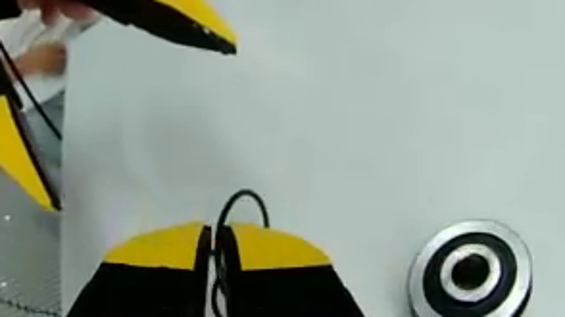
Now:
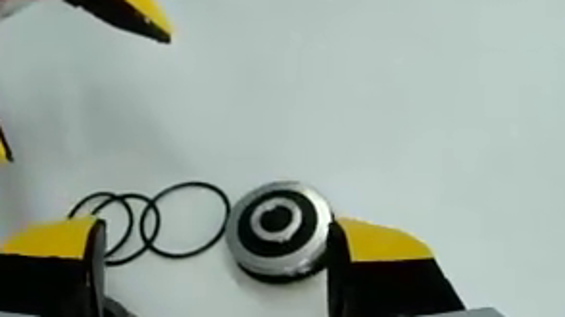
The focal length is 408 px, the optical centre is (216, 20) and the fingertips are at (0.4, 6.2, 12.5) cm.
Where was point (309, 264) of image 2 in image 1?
out of view
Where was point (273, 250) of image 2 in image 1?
[459, 313]
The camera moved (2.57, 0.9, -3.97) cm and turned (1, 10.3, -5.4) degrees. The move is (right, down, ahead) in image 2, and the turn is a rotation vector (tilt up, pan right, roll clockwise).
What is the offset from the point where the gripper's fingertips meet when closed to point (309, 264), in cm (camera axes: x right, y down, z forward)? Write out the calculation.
In image 1: out of view, so can't triangulate
Estimated depth ≈ 12.6 cm
Right of the camera ≈ 3.4 cm
Down from the camera ≈ 8.8 cm
Offset = (right, down, depth) − fingertips = (3.4, 8.8, 12.6) − (0.4, 6.2, 12.5) = (3.0, 2.6, 0.1) cm
If I closed now, would that point be between the fingertips? no
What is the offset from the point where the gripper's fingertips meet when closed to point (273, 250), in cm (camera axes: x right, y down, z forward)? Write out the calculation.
In image 1: (459, 313)
Lens distortion: too large to triangulate
Estimated depth ≈ 13.1 cm
Right of the camera ≈ 2.1 cm
Down from the camera ≈ 8.4 cm
Offset = (right, down, depth) − fingertips = (2.1, 8.4, 13.1) − (0.4, 6.2, 12.5) = (1.7, 2.2, 0.6) cm
If I closed now, would that point be between the fingertips? no
